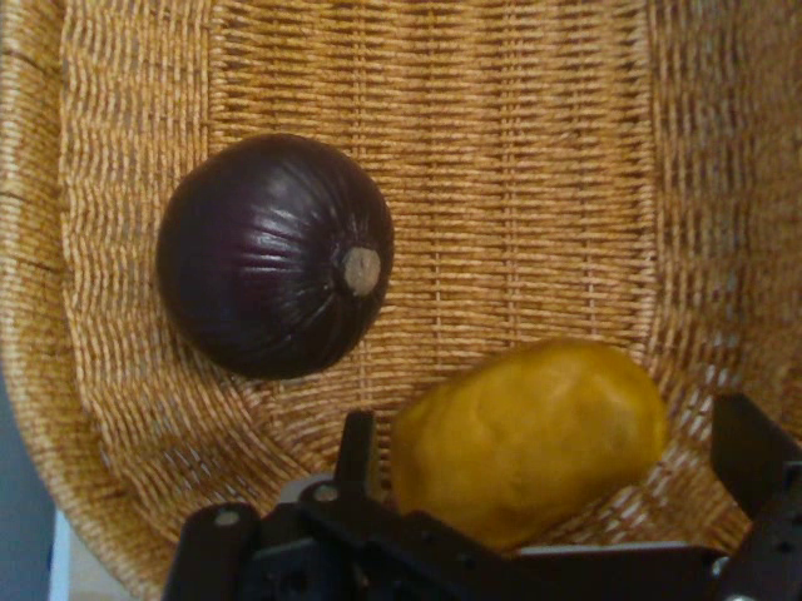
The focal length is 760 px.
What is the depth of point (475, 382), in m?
0.242
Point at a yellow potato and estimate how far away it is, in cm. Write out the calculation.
Position in the image: (533, 432)
Endpoints: (481, 363), (566, 521)
Apparent span = √((566 - 481)² + (521 - 363)²) = 179 px
Actual span ≈ 5.6 cm
Depth = focal length × actual span / apparent span = 760 × 5.6 / 179 = 23.8 cm
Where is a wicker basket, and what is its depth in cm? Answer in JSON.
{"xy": [127, 415], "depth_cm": 26.7}
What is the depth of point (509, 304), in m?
0.288
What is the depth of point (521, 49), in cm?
29.5
